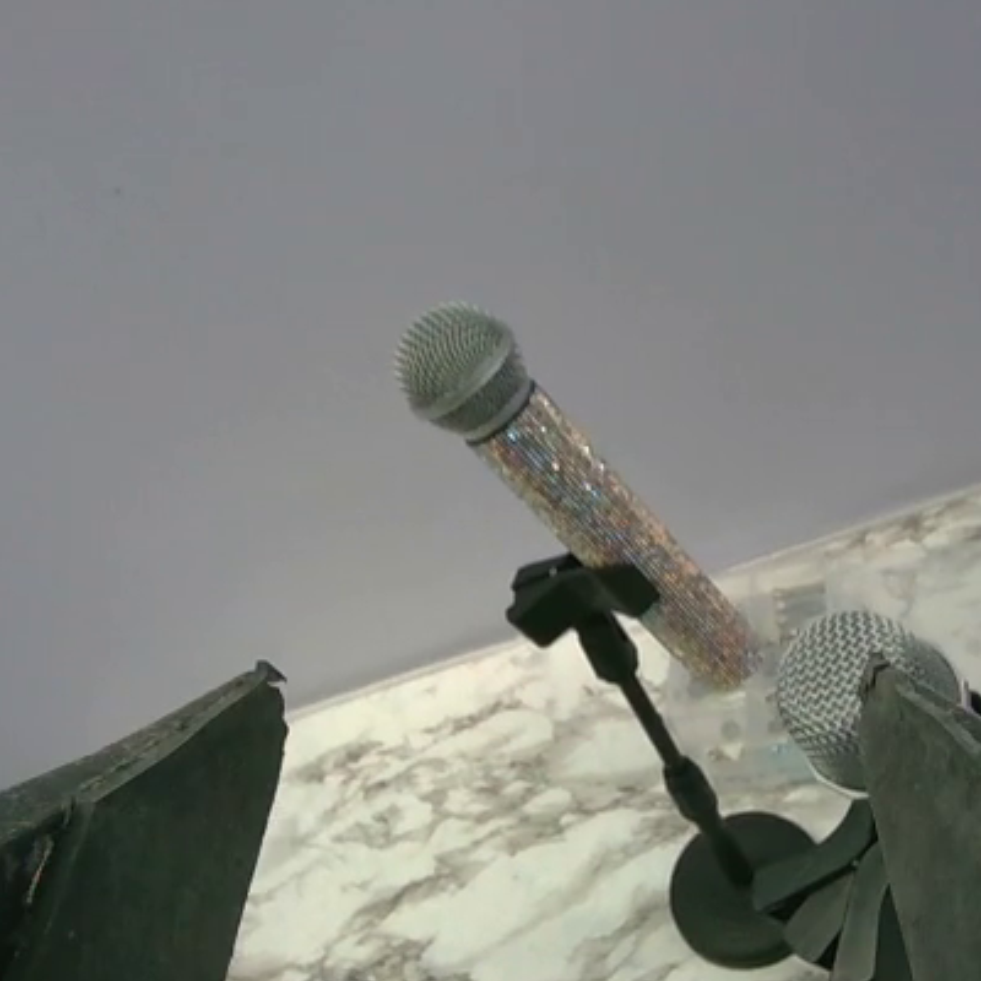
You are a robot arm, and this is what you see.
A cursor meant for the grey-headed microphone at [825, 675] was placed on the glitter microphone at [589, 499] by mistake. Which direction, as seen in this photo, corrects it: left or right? right
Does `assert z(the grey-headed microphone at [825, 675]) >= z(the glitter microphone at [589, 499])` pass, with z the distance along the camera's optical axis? no
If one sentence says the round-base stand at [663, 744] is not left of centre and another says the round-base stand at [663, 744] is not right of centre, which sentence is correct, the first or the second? the first
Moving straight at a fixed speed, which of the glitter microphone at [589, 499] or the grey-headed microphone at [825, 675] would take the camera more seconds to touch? the glitter microphone
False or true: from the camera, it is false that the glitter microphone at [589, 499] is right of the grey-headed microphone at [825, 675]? true
